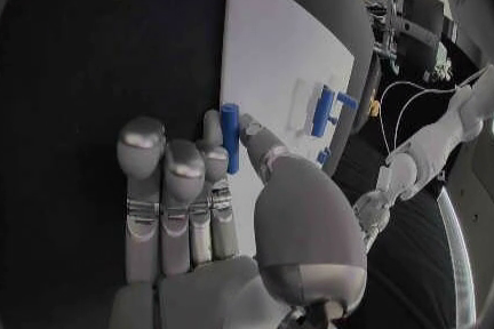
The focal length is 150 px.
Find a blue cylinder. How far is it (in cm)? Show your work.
Pixel: (321, 112)
Opposite edges: (315, 136), (329, 88)
Size in pixels = sqrt((329 - 315)^2 + (136 - 88)^2) = 50 px
True size: about 6.3 cm
Depth = focal length * true size / size in pixels = 150 * 6.3 / 50 = 18.9 cm
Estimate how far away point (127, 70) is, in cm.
7.4
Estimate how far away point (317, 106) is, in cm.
20.4
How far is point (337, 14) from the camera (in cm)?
17.8
